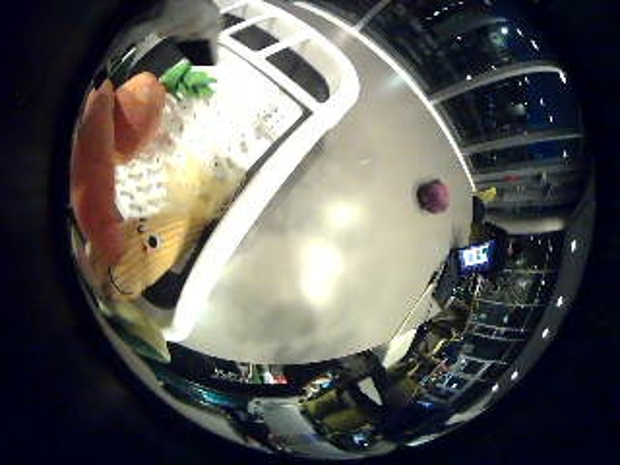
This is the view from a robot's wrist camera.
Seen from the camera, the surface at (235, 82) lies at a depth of 16.4 centimetres.
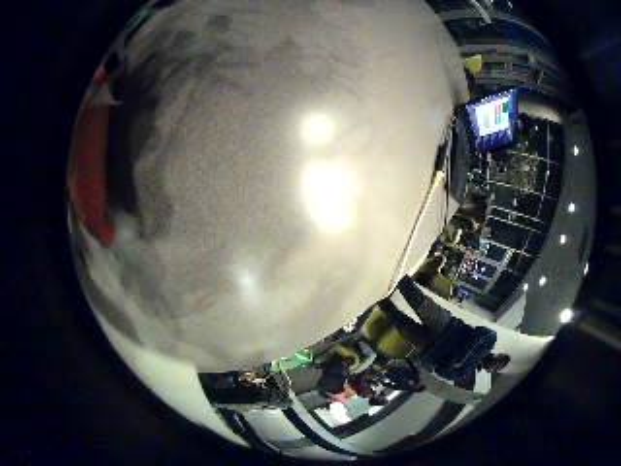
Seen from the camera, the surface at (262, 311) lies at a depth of 10.8 centimetres.
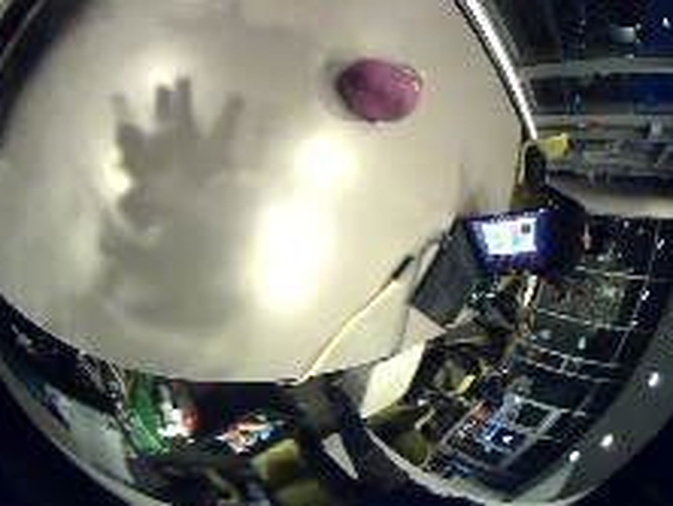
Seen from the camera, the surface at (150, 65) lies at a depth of 13.8 centimetres.
